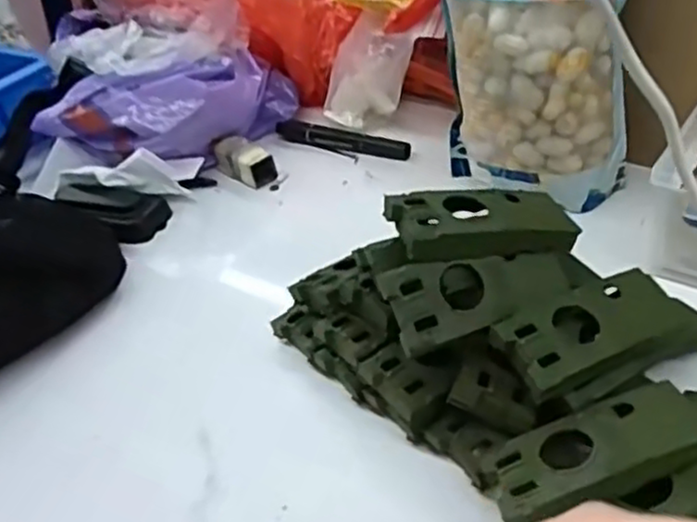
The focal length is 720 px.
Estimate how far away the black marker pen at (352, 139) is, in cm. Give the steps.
Opposite edges: (276, 127), (410, 155)
Actual size across the view ≈ 12.9 cm
Size in pixels = √((410 − 276)² + (155 − 127)²) = 137 px
Depth = focal length × actual size / size in pixels = 720 × 12.9 / 137 = 67.8 cm
